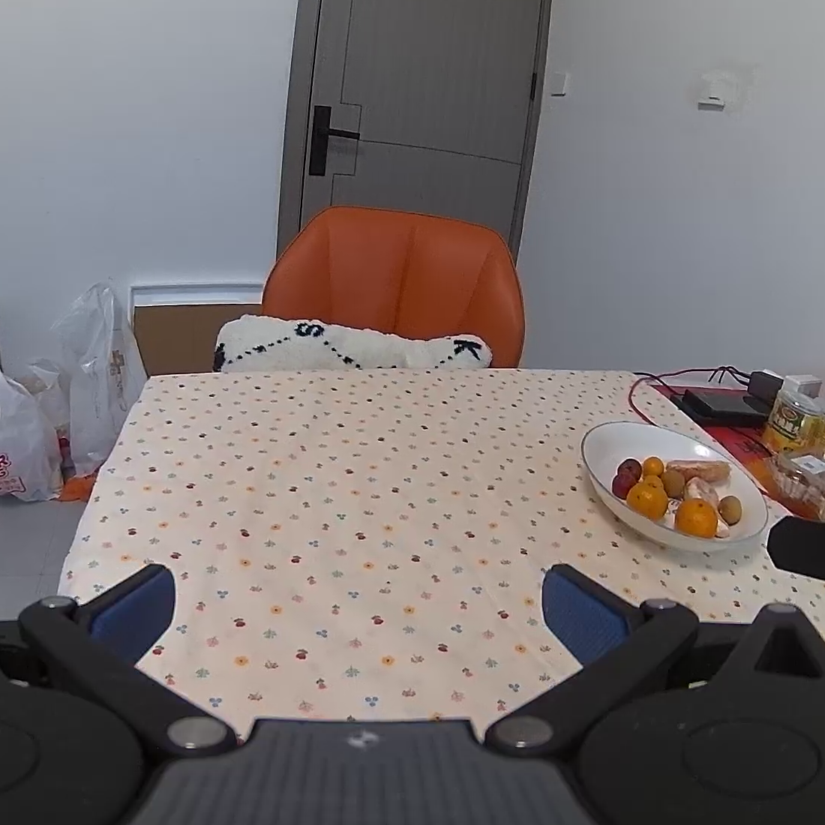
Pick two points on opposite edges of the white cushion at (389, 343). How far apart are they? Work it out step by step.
Physical size ~ 46.5 cm
Edge pixels: (216, 343), (485, 343)
Size in pixels = 485 - 216 = 269 px
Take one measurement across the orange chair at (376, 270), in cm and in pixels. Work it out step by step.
Physical size ~ 44.3 cm
Edge pixels: (284, 250), (524, 303)
Size in pixels = sqrt((524 - 284)**2 + (303 - 250)**2) = 246 px
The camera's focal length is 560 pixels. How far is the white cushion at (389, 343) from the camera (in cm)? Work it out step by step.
Distance from the camera = focal length * physical size / size in pixels = 560 * 46.5 / 269 = 96.8 cm
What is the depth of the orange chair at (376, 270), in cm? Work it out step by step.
Distance from the camera = focal length * physical size / size in pixels = 560 * 44.3 / 246 = 100.8 cm
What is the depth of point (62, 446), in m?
1.56
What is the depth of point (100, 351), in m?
1.51
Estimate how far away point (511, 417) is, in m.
0.63
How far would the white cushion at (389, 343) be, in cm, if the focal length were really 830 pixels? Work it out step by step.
Distance from the camera = focal length * physical size / size in pixels = 830 * 46.5 / 269 = 143.5 cm
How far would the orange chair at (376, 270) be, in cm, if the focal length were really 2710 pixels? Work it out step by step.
Distance from the camera = focal length * physical size / size in pixels = 2710 * 44.3 / 246 = 488.0 cm
